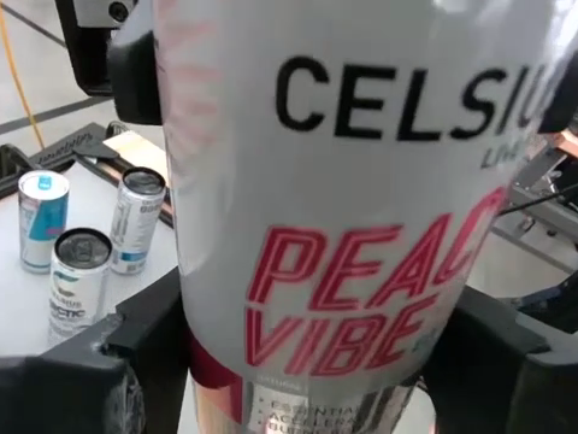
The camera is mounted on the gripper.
What depth does the camera see the point at (37, 180) at?
A: 29 inches
B: 10 inches
C: 17 inches

C

Work out how far the point at (170, 353) is from the camera's viewpoint.
A: 13 inches
B: 3 inches
C: 6 inches

B

Quick one: depth of the point at (92, 31)?
A: 5 inches
B: 7 inches
C: 3 inches

A

How far is the point at (98, 356) from where the picture was taken?
A: 2 inches
B: 5 inches

A

How far is the point at (77, 140) from me, looking through this camera?
A: 82 inches
B: 44 inches

B

Measure how much further back the point at (529, 245) is relative to the point at (458, 177).
A: 390 inches
B: 93 inches
C: 45 inches
D: 190 inches

B

